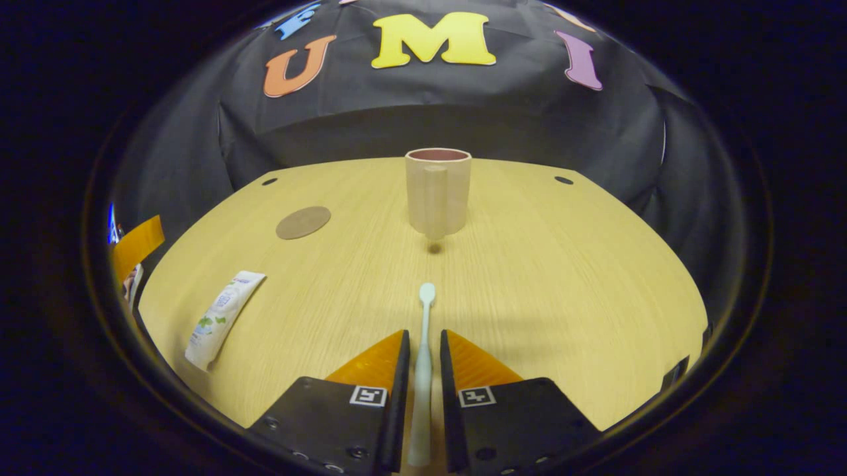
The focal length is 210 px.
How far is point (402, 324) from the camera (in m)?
0.153
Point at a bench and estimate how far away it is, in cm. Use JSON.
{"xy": [562, 277], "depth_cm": 18.5}
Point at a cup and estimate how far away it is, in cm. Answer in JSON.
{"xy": [437, 192], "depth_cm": 18.0}
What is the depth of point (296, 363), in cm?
11.5
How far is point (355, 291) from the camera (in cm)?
18.0
